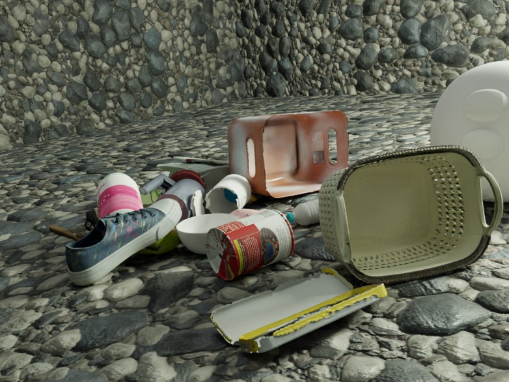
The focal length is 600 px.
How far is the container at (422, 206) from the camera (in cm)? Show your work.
Edge pixels: (319, 211), (503, 211)
True size ≈ 27.4 cm
Size in the image = 503 - 319 = 184 px
Distance = focal length * true size / size in the image = 600 * 27.4 / 184 = 89.3 cm
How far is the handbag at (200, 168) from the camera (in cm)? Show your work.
Edge pixels: (156, 166), (228, 173)
True size ≈ 18.0 cm
Size in the image = sqrt((228 - 156)^2 + (173 - 166)^2) = 72 px
Distance = focal length * true size / size in the image = 600 * 18.0 / 72 = 150.0 cm
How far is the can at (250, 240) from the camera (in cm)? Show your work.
Edge pixels: (208, 259), (291, 227)
True size ≈ 14.4 cm
Size in the image = sqrt((291 - 208)^2 + (259 - 227)^2) = 89 px
Distance = focal length * true size / size in the image = 600 * 14.4 / 89 = 97.1 cm
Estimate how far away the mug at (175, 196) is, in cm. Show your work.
Edge pixels: (140, 192), (205, 192)
True size ≈ 13.8 cm
Size in the image = 205 - 140 = 65 px
Distance = focal length * true size / size in the image = 600 * 13.8 / 65 = 127.4 cm
